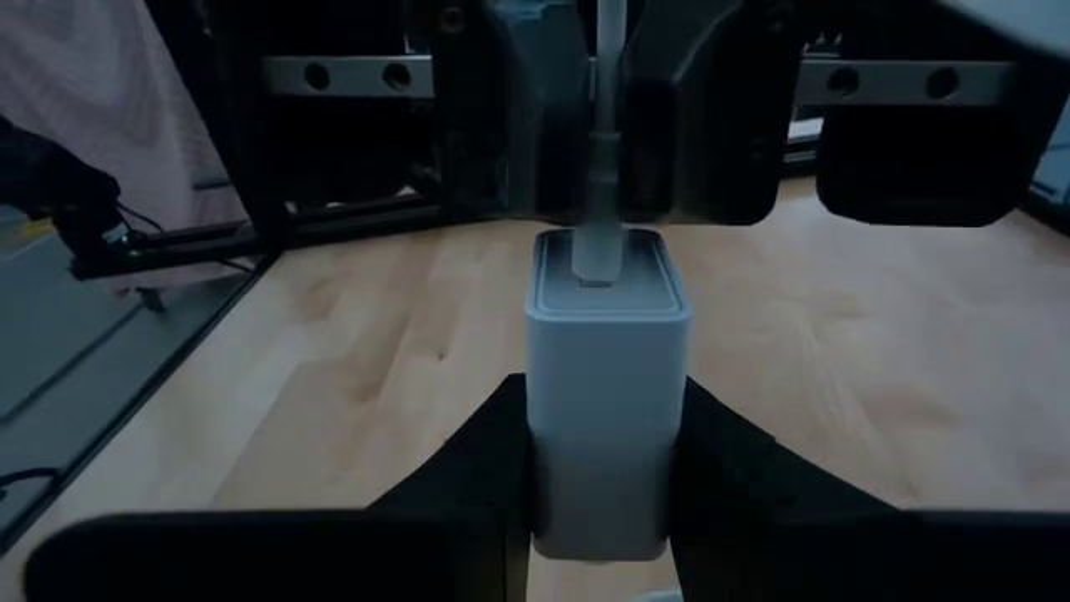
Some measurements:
<question>Jaw opening for the small white charger block near (607, 331), in millimetres? Just the number.</question>
<answer>23</answer>
<question>What's the z-distance of the small white charger block near (607, 331) from the camera, in millimetres? Just the number.</question>
<answer>75</answer>
